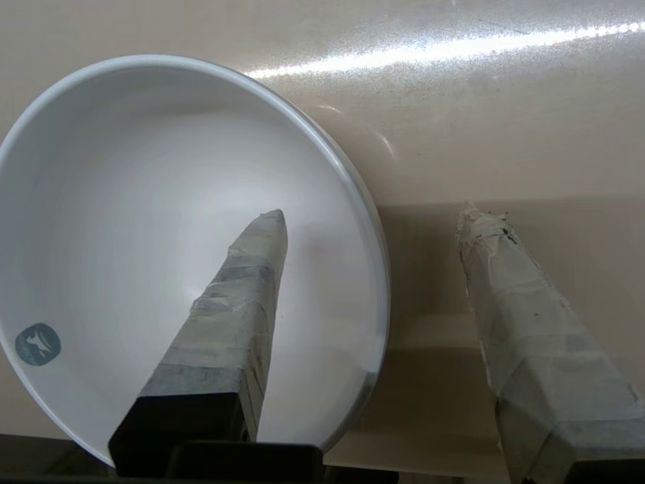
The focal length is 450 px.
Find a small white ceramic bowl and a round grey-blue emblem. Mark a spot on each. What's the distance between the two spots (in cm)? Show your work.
Small white ceramic bowl: at (121, 225), depth ≈ 14.3 cm
Round grey-blue emblem: at (38, 344), depth ≈ 12.7 cm
Difference across the image ≈ 3.8 cm
Depth difference = 14.3 − 12.7 = 1.6 cm
Distance = √(difference across the image² + depth difference²) = √(3.8² + 1.6²) = 4.1 cm
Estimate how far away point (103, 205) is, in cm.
13.8
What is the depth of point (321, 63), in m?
0.155
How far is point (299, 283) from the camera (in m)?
0.150
